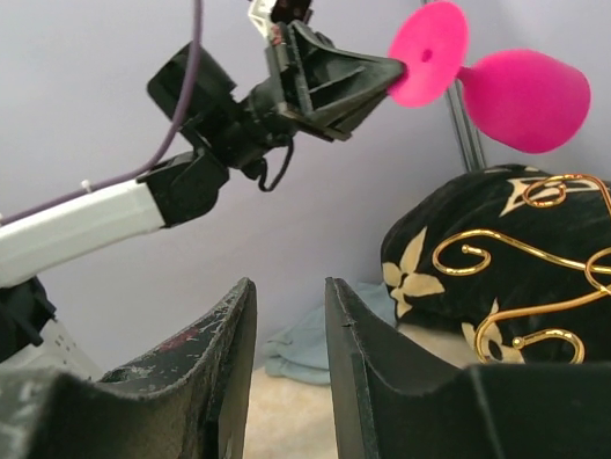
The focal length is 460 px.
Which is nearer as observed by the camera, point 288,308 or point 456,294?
point 456,294

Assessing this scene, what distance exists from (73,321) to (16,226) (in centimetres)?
43.8

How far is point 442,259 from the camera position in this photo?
2.276ft

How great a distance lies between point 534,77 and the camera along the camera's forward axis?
13.80 inches

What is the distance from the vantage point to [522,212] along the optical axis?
2.024 feet

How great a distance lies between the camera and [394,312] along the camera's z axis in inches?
32.32

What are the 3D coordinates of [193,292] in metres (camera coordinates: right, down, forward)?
(-0.212, 0.120, 0.864)

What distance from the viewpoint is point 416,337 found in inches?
30.72

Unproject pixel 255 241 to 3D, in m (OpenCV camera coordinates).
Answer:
(-0.097, 0.023, 0.877)

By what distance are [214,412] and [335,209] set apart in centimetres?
84.8

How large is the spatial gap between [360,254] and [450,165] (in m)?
0.273

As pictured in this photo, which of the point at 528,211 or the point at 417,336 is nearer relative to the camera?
the point at 528,211

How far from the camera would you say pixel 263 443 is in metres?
0.699

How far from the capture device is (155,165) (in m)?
0.454

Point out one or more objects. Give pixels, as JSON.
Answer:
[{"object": "glass", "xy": [519, 92]}]

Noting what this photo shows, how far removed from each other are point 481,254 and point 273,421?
42.0cm

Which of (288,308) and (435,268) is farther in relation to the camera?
(288,308)

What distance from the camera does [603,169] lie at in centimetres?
71.1
